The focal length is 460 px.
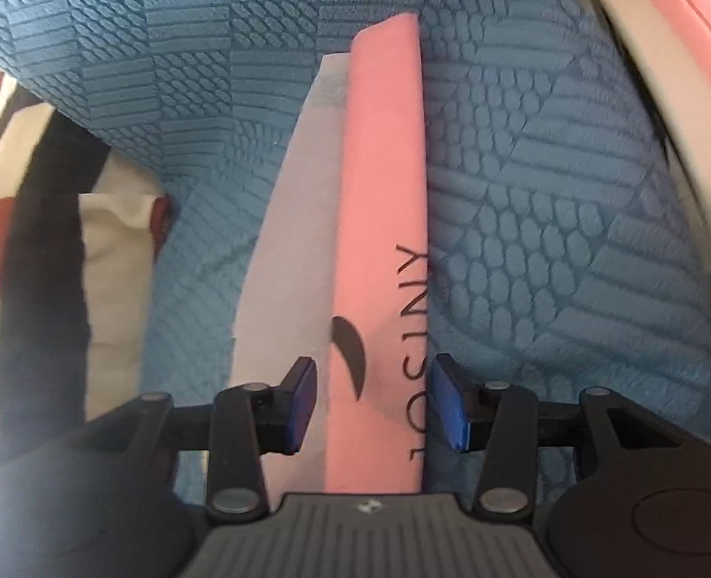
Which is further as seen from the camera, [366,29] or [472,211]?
[366,29]

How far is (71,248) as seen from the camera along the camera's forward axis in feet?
1.02

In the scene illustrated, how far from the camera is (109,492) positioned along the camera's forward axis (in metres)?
0.06

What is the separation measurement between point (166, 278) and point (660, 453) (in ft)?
1.09

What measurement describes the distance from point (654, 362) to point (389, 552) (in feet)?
0.36

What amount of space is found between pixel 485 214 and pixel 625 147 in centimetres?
6.1

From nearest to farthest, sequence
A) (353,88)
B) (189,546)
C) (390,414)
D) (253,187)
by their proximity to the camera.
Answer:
1. (189,546)
2. (390,414)
3. (353,88)
4. (253,187)

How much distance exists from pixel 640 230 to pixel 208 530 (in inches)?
5.77

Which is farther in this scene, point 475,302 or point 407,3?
point 407,3

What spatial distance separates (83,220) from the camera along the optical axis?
1.043ft

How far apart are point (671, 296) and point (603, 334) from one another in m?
0.03

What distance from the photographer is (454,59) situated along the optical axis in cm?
20.6

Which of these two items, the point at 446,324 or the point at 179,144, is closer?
the point at 446,324

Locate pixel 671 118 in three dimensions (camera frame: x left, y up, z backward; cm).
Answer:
(-12.5, 6.5, -14.0)

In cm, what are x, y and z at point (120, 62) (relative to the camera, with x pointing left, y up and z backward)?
(16.7, 15.4, -26.1)

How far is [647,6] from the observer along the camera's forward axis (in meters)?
0.15

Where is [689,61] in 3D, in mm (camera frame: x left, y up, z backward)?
(-136, 90, -132)

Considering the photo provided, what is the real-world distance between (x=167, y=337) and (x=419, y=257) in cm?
22.4

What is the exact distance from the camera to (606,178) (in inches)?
5.64

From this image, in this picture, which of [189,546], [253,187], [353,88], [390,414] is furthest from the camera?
[253,187]

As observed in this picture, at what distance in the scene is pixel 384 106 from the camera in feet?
0.60

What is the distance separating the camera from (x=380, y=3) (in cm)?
21.5

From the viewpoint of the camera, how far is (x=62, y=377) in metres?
0.29
